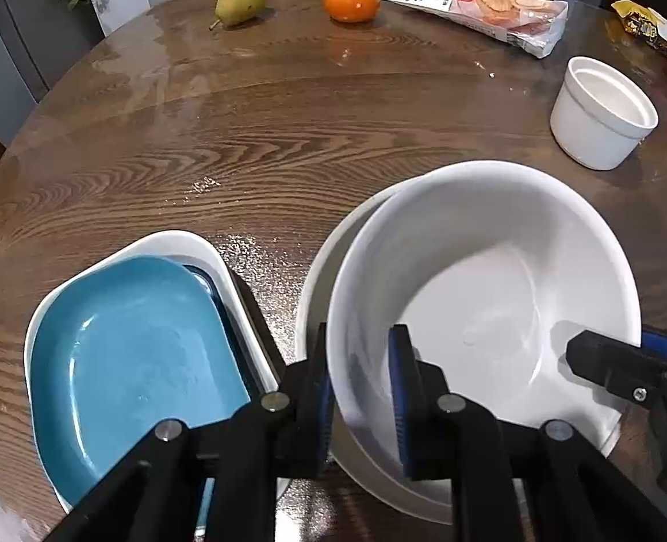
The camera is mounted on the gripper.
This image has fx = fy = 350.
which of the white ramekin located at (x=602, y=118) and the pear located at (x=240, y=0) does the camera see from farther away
pear
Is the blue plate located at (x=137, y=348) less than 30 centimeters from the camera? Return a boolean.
True
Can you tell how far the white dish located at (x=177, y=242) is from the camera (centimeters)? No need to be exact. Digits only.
17
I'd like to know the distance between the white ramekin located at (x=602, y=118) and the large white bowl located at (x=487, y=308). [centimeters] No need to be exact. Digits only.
16
